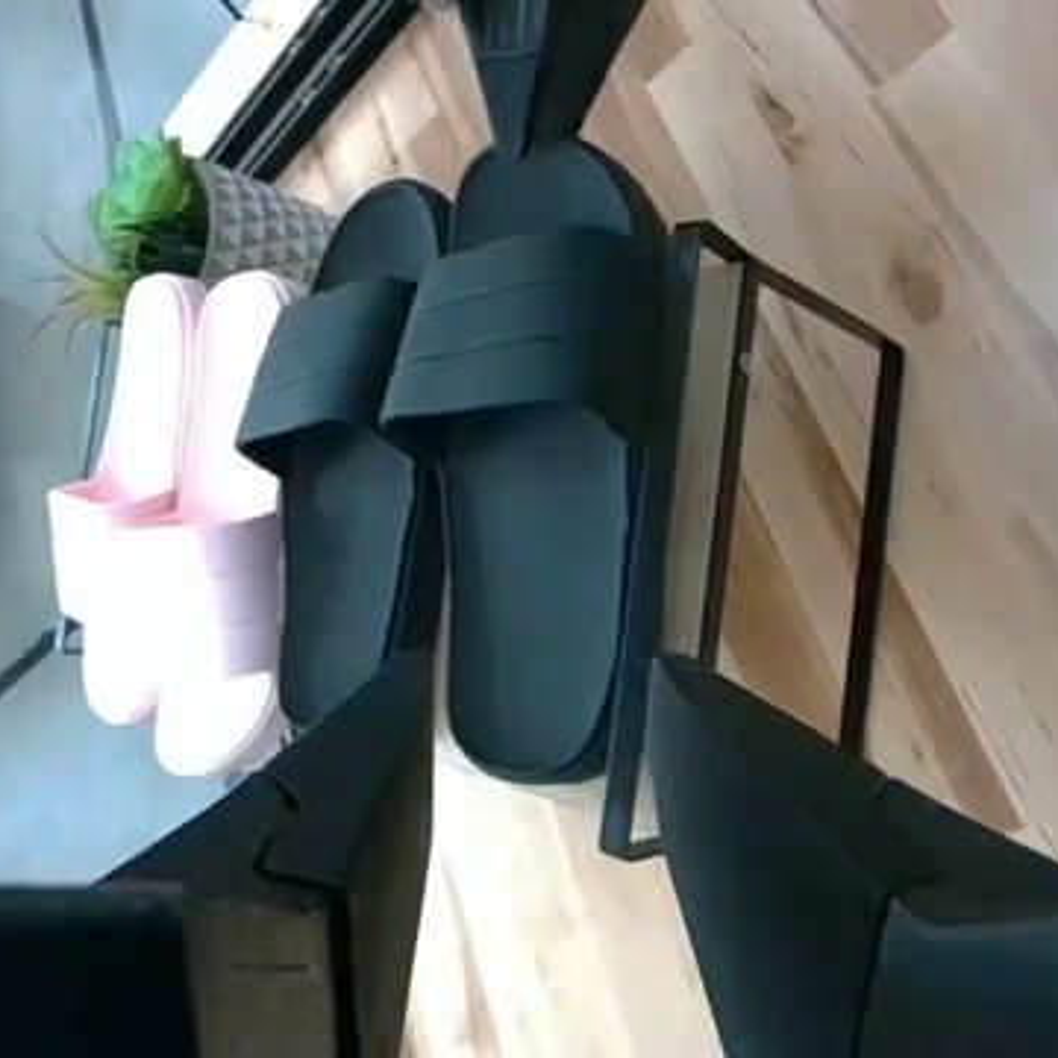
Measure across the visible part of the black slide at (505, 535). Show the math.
Real size: about 21.4 cm
Edges: (478, 761), (552, 145)
Size in pixels = sqrt((552 - 478)^2 + (761 - 145)^2) = 620 px
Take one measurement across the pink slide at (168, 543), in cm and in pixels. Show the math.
Real size: about 23.4 cm
Edges: (164, 765), (173, 321)
Size in pixels = sqrt((173 - 164)^2 + (765 - 321)^2) = 444 px
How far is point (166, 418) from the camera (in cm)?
51.1
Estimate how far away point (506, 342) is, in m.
0.296
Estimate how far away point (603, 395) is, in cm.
27.8
